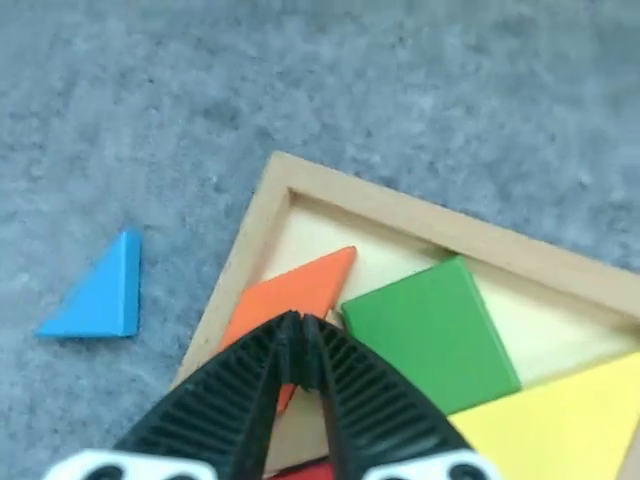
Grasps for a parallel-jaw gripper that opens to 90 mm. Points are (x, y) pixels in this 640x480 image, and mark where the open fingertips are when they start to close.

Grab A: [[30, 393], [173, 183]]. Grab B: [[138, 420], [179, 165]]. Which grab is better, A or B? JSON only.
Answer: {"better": "A", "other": "slips"}

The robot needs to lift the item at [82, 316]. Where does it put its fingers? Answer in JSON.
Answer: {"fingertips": [[64, 391], [160, 194]]}

